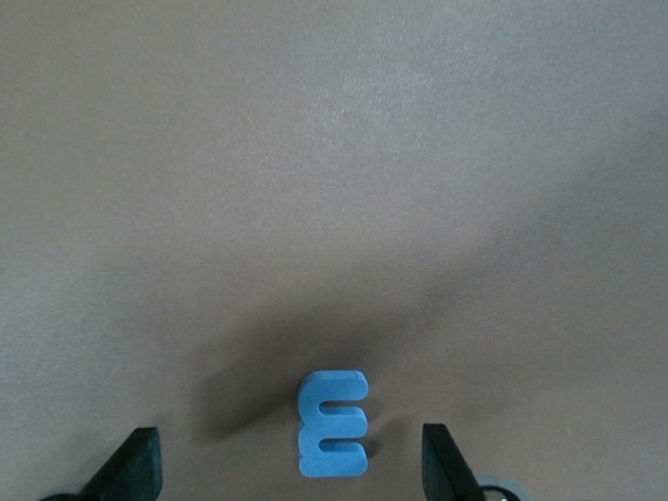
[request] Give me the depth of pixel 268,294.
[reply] about 15.9 centimetres
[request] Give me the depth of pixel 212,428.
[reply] about 16.0 centimetres
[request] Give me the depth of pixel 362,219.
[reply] about 15.9 centimetres
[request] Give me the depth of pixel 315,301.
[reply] about 16.0 centimetres
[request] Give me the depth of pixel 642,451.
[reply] about 17.1 centimetres
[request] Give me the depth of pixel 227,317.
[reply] about 15.8 centimetres
